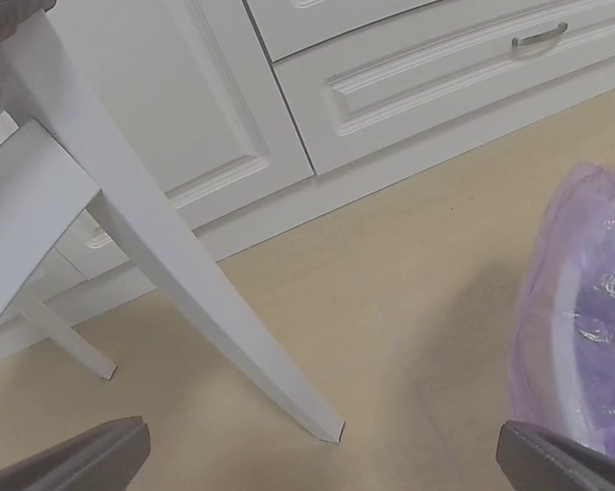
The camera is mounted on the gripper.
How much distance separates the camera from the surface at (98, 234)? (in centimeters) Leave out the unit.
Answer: 53.3
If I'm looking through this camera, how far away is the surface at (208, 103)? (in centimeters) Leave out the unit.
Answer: 45.3
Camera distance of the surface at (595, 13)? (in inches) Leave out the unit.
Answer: 18.5
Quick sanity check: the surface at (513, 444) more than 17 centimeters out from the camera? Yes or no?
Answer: no
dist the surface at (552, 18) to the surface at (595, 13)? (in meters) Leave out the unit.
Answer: 0.099
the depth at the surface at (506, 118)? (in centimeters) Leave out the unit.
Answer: 58.3
